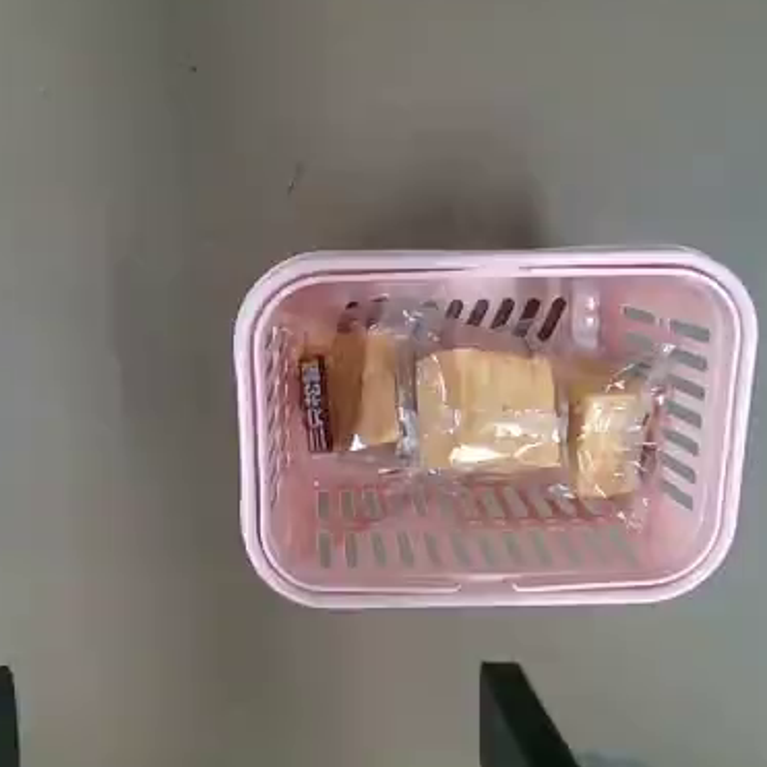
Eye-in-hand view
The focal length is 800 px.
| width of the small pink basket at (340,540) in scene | 26.3 cm |
